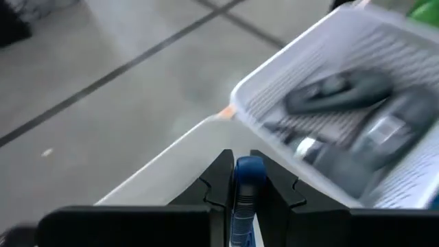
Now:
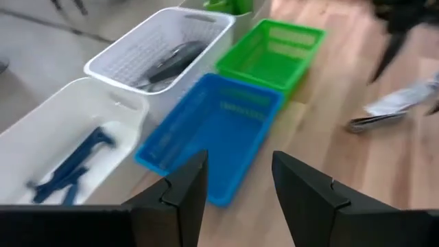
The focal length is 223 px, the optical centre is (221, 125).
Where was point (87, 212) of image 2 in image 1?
on the gripper
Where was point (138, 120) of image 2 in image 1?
hidden
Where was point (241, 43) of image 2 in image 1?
out of view
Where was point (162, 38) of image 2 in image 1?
[322, 49]
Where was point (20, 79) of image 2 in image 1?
[93, 14]
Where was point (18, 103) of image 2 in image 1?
[88, 38]
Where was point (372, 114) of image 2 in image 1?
out of view
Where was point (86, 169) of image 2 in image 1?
out of view
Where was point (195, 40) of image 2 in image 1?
[373, 64]
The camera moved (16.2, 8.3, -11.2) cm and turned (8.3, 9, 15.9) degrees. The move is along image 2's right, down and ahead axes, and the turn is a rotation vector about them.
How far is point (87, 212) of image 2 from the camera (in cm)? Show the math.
Match in image 1: it moves with the camera, so can't triangulate
Depth ≈ 3.4 cm
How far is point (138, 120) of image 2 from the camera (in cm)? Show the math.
Match in image 1: hidden, so can't triangulate
Depth ≈ 29.9 cm
